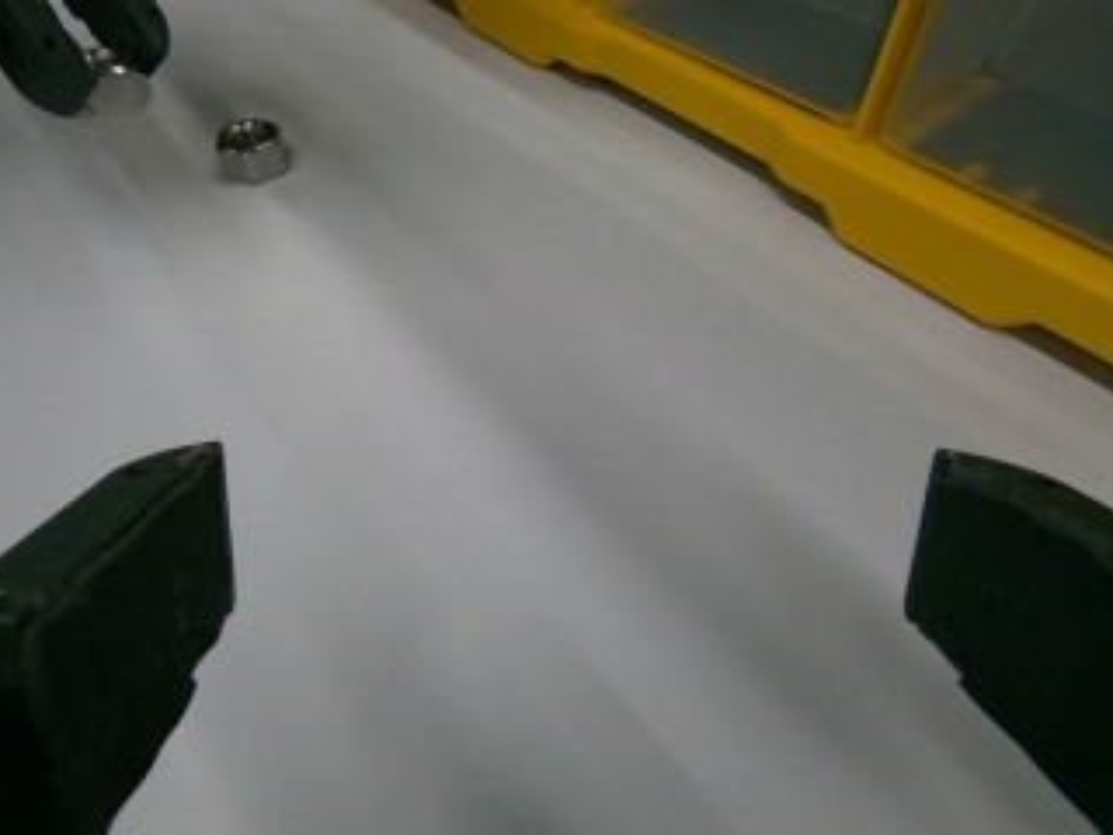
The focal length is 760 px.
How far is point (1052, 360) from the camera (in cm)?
19.5
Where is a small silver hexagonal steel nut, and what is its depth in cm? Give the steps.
Position in the image: (252, 140)
Edges: (217, 151), (286, 151)
Apparent span = 286 - 217 = 69 px
Actual span ~ 2.2 cm
Distance from the camera = focal length * actual span / apparent span = 760 * 2.2 / 69 = 24.2 cm
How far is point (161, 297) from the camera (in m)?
0.223
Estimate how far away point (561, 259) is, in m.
0.226
